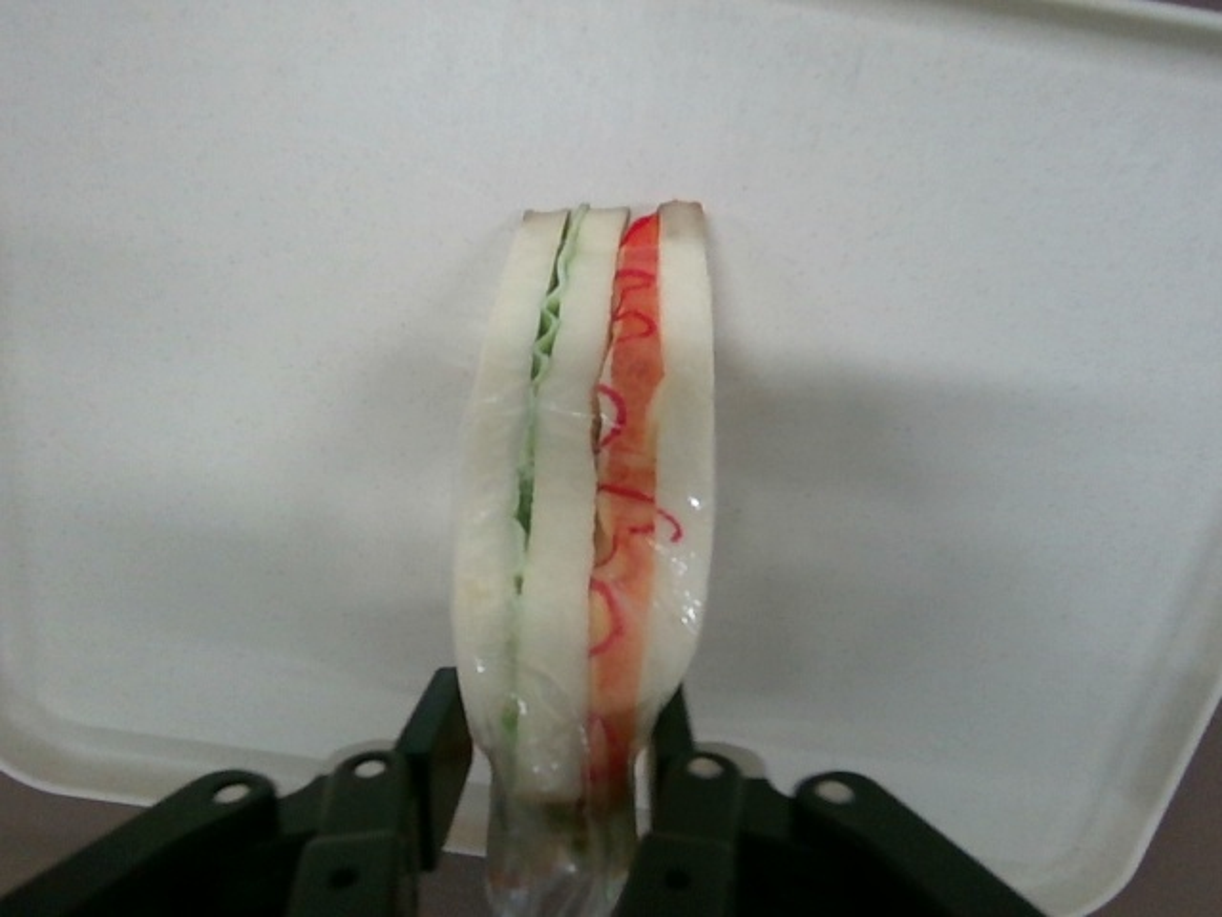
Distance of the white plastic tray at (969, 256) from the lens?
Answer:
188 millimeters
